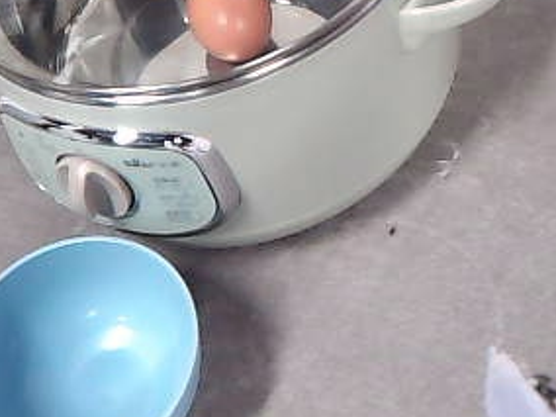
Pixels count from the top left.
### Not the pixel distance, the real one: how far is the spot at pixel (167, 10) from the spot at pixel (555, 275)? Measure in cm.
26cm

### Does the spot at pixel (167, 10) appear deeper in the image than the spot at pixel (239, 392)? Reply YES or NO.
YES

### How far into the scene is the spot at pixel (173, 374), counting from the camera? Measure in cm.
41cm

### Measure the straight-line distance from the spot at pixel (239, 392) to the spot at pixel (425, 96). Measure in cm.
17cm

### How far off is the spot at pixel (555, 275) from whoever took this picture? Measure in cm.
43cm

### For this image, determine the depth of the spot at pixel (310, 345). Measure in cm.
43cm

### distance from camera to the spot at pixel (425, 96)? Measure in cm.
42cm

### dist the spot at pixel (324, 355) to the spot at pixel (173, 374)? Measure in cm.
7cm

